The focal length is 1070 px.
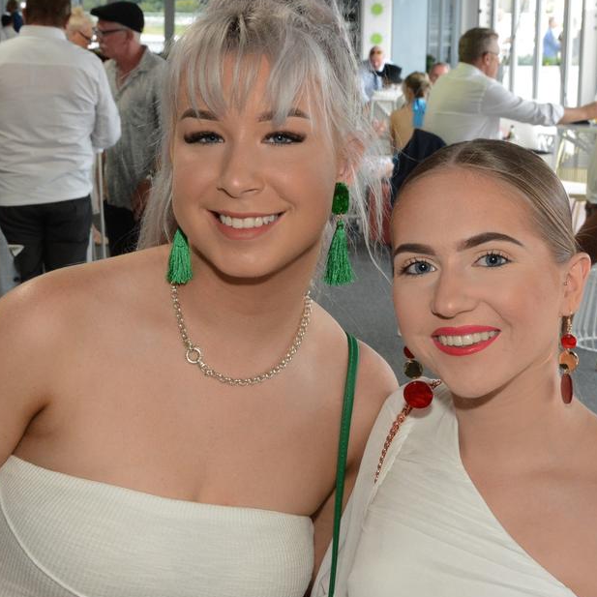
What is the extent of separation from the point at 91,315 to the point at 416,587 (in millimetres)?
543

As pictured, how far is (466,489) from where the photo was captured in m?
1.27

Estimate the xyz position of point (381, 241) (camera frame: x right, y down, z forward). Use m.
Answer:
(0.14, -0.10, 1.79)

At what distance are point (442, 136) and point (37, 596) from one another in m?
4.65

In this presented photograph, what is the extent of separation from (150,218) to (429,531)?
635mm

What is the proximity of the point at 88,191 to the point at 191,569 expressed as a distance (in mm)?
3787

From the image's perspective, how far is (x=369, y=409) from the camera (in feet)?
4.99

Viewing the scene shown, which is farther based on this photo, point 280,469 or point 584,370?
point 584,370

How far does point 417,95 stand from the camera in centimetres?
841

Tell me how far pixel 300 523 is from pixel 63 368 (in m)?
0.38

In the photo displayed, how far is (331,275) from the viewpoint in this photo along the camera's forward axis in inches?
62.3

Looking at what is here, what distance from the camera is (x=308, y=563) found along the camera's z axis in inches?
57.0

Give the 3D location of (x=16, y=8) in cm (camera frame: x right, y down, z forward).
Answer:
(-424, -437, 1609)

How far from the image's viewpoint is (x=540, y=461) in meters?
1.26

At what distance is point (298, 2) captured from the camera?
1381mm

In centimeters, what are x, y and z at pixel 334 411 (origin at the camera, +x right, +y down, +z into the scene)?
(5, 16, 151)

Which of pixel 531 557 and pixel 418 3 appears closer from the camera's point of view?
pixel 531 557

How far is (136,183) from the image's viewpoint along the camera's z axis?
207 inches

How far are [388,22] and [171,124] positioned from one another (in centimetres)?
1243

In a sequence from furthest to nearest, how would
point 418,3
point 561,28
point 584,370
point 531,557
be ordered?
point 418,3 → point 561,28 → point 584,370 → point 531,557

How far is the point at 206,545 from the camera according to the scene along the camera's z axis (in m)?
1.36

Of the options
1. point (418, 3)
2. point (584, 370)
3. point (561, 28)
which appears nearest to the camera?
point (584, 370)

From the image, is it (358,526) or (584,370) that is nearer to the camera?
(358,526)
